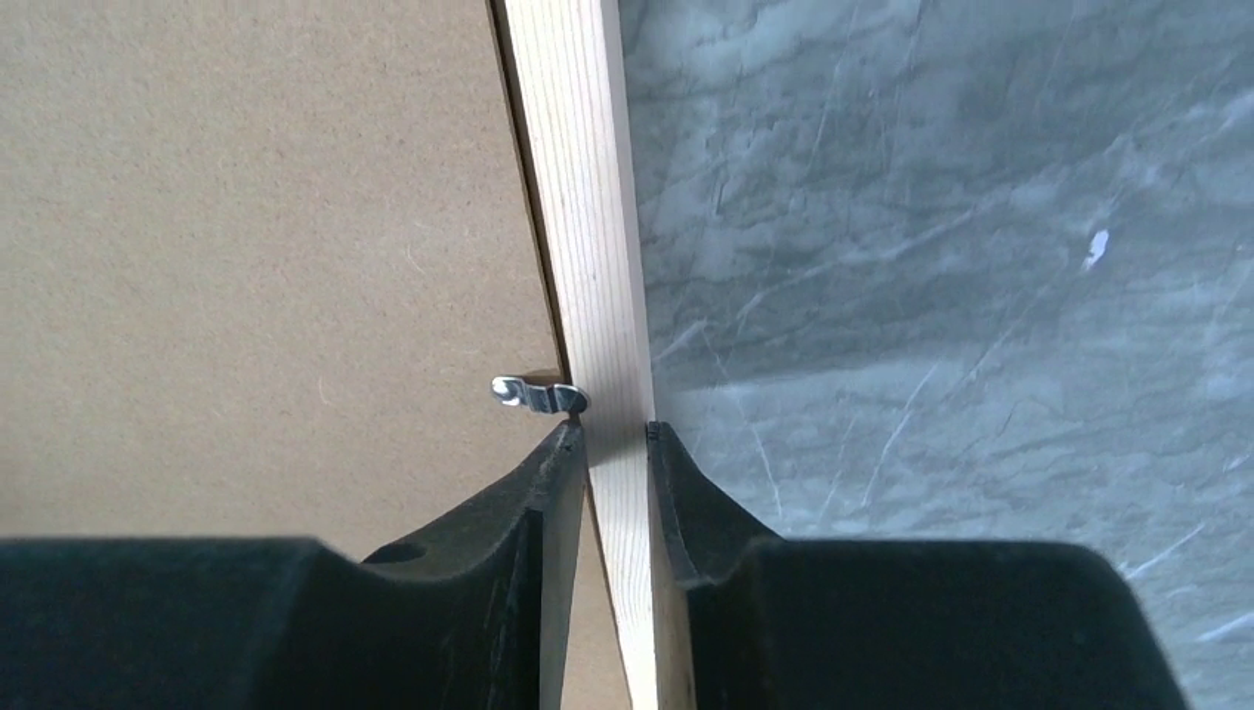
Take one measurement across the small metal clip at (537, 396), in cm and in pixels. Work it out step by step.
Actual size ≈ 2.6 cm
Opposite edges: (493, 390), (588, 403)
Size in the image = √((588 - 493)² + (403 - 390)²) = 96 px
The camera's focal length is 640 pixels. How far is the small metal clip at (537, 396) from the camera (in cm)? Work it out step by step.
Distance = focal length · actual size / size in the image = 640 · 2.6 / 96 = 17.3 cm
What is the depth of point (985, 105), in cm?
11.9
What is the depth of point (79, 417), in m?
0.185
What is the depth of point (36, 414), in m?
0.185
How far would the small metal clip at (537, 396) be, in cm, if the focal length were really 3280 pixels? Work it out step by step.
Distance = focal length · actual size / size in the image = 3280 · 2.6 / 96 = 88.8 cm
